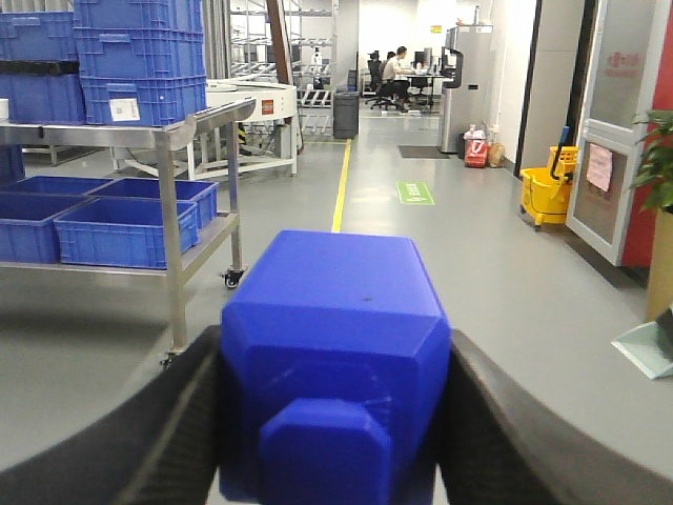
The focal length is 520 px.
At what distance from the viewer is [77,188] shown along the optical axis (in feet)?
7.509

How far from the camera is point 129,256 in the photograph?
5.989ft

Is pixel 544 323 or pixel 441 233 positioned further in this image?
pixel 441 233

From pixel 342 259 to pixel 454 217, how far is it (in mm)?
3714

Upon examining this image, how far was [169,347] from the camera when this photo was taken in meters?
2.044

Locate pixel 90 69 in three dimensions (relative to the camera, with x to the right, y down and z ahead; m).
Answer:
(-0.834, -0.561, 1.768)

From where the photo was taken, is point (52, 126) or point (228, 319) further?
point (52, 126)

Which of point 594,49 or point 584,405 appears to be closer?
point 584,405

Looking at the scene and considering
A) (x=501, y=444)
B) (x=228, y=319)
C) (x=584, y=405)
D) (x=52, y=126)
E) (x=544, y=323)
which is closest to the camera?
(x=501, y=444)

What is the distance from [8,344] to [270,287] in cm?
236.9

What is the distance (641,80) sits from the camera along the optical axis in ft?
8.128

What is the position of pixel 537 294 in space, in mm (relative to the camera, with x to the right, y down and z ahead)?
(984, 286, 2592)

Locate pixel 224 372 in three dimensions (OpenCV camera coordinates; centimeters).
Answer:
(-2.1, 2.6, 9.8)

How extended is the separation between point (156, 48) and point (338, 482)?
1869mm

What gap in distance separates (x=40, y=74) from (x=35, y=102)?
99 mm

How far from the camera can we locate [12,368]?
1910 mm

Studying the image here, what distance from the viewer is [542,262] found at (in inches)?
117.83

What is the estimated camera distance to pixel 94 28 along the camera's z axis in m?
1.725

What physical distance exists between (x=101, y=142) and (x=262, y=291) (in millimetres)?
1725

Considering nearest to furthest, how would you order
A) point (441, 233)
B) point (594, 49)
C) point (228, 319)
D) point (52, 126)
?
point (228, 319) → point (52, 126) → point (594, 49) → point (441, 233)

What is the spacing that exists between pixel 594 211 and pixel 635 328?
951 mm

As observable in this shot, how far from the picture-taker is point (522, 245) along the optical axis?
10.643 feet

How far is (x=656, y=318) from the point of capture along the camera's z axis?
220.3cm
